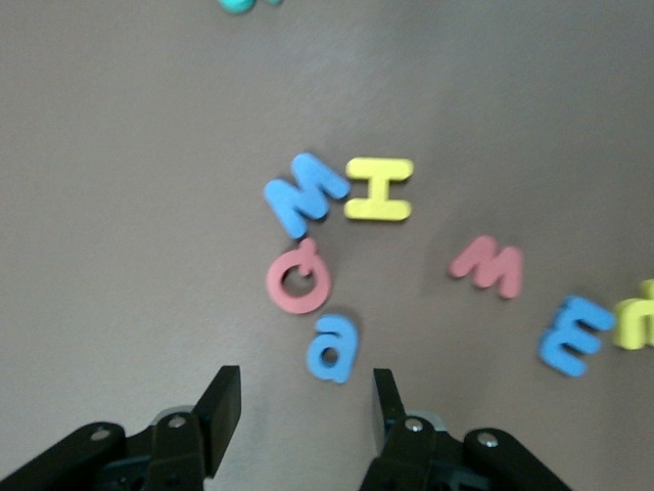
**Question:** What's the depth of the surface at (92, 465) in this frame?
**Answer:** 9.7 cm

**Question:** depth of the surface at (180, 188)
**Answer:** 21.0 cm

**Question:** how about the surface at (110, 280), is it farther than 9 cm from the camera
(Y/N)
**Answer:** Y

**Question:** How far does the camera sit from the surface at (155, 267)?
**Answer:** 21.4 cm

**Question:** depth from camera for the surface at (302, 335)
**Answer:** 21.2 cm

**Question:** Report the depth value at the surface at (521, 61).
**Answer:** 19.6 cm

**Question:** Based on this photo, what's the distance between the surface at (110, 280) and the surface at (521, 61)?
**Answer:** 24.3 cm

